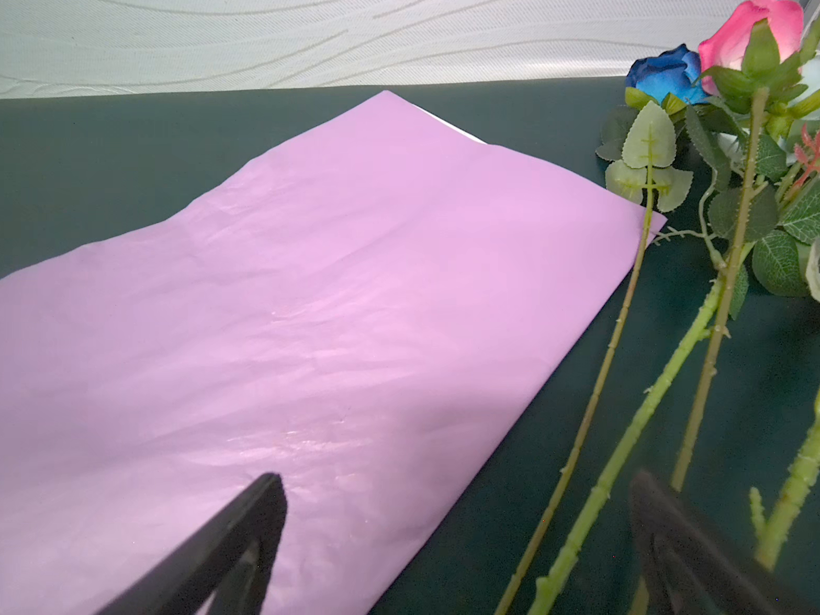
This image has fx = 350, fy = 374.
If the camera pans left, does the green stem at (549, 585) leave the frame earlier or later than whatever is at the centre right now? earlier
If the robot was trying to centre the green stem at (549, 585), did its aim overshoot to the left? yes
